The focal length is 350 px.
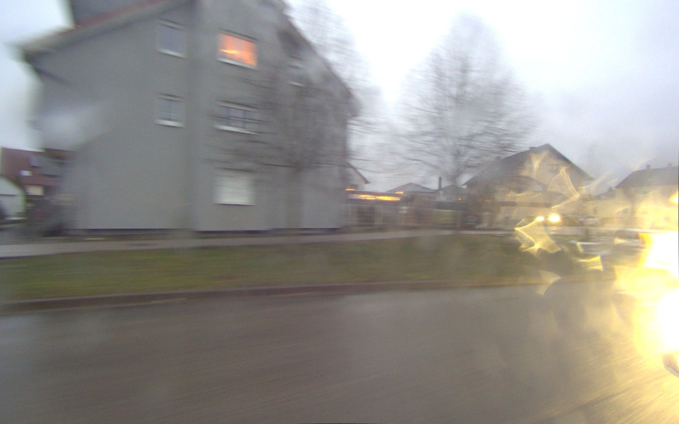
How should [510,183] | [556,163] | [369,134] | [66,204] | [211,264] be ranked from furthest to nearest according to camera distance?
[556,163] → [66,204] → [510,183] → [369,134] → [211,264]

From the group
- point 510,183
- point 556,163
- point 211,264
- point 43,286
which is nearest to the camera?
point 43,286

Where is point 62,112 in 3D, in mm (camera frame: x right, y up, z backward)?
(-9715, 3411, -12090)

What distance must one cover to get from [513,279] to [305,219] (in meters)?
11.2

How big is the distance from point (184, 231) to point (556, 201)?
5353cm

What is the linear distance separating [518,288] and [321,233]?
1000 cm

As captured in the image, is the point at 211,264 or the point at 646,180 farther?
the point at 646,180

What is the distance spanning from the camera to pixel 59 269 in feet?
23.6

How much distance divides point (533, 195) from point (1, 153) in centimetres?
8224

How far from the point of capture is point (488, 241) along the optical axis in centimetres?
1360

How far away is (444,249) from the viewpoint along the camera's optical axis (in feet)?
37.4

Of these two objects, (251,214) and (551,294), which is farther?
(251,214)

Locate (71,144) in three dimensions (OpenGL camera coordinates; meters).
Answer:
(-9.54, 2.37, -12.29)

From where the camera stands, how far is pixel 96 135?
12.7 metres

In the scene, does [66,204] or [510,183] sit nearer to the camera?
[510,183]

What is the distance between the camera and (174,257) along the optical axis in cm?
884

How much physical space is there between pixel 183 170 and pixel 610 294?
1426cm

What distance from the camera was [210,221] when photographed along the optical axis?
1433 centimetres

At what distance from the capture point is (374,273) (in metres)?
7.84

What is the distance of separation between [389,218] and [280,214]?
20.0ft

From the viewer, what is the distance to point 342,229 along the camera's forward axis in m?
18.3

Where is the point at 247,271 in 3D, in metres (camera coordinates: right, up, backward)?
(-2.06, -1.19, -7.54)

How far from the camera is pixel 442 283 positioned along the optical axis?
24.2 feet
